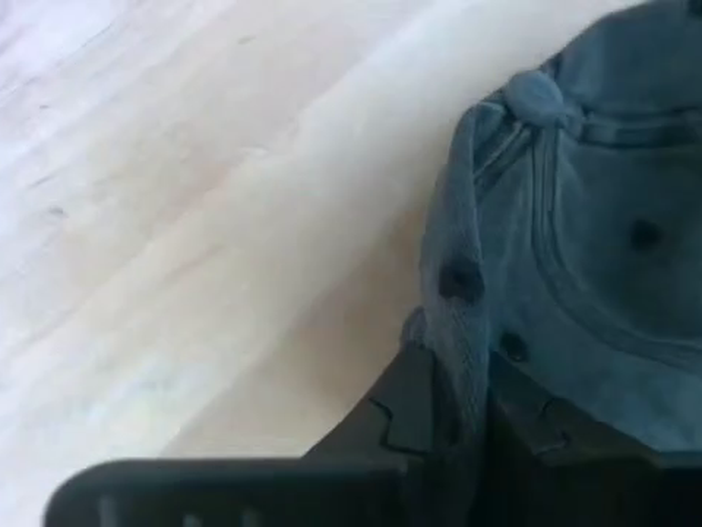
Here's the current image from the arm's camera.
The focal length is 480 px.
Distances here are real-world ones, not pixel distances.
How far is the spot at pixel column 246, row 193 located from the spot at pixel column 126, row 158? Roughly is fine. Write numbers in words. Three centimetres
How far away from the viewer does the spot at pixel column 126, row 158 sit? Roughly is fine. Write numbers in words. Thirteen centimetres
Distance between the spot at pixel column 195, row 352 and the spot at pixel column 170, row 94 please
Roughly is fine. Write numbers in words. Seven centimetres
What's the z-distance of the spot at pixel column 233, row 160 from the camera? Roughly is fine. Write numbers in words. Fourteen centimetres
From this vantage point, how far off is the spot at pixel column 195, row 352? Roughly is fine. Write numbers in words. Fifteen centimetres
